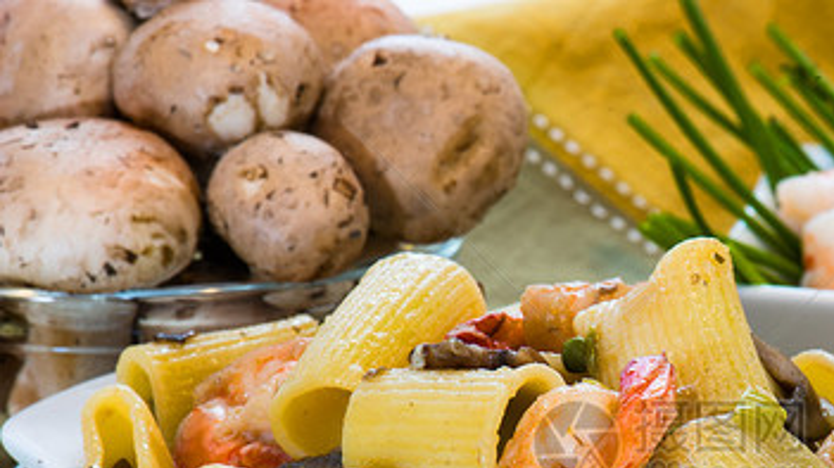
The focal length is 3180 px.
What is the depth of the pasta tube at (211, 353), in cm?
58.9
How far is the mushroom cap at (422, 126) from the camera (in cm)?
69.7
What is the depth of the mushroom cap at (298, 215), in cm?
66.1
